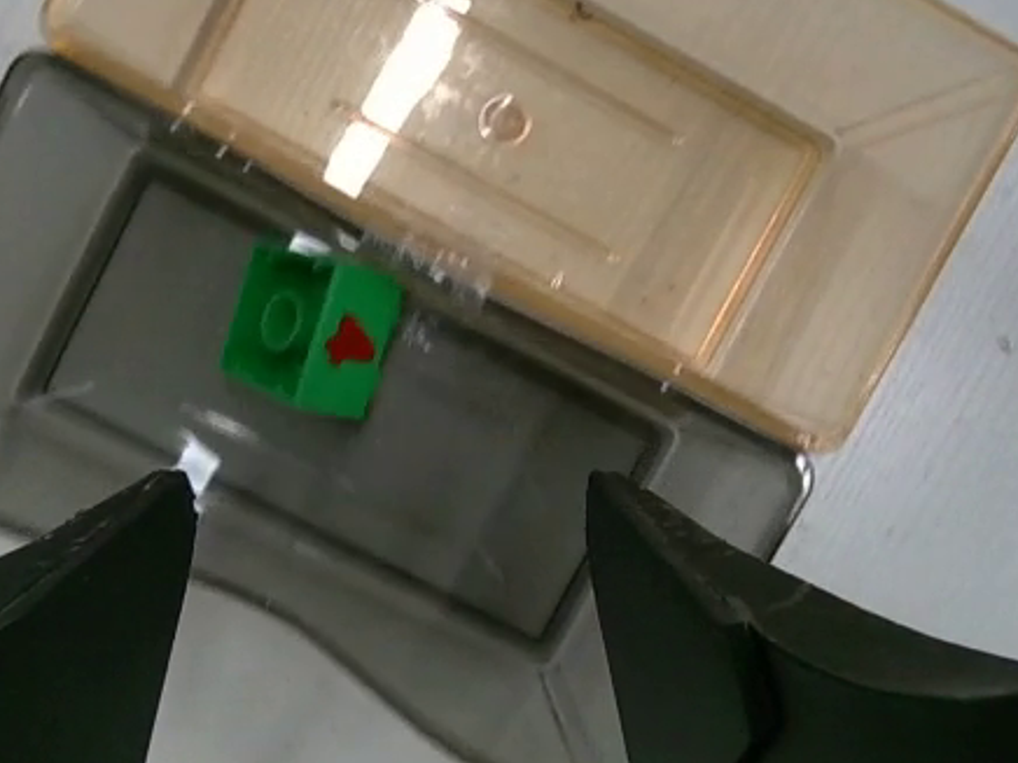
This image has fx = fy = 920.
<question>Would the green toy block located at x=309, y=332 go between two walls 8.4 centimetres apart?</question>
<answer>yes</answer>
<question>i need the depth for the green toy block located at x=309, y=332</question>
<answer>19.9 centimetres</answer>
